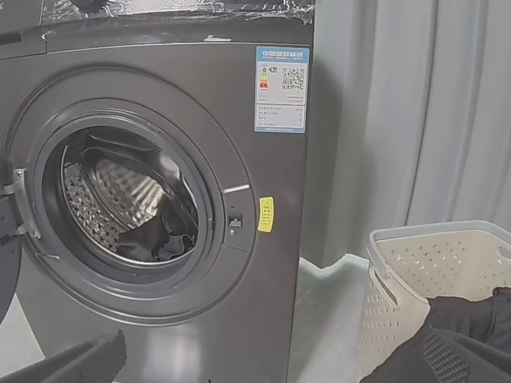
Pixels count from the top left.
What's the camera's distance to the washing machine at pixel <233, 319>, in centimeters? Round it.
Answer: About 53 cm
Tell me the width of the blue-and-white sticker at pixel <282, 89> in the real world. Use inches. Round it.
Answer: About 3 in
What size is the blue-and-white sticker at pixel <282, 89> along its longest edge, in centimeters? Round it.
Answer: About 11 cm
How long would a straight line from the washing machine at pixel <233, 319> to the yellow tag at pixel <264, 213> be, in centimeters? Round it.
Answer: About 22 cm
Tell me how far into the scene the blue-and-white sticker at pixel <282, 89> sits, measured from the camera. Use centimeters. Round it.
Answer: About 40 cm
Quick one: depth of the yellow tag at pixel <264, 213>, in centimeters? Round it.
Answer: About 46 cm
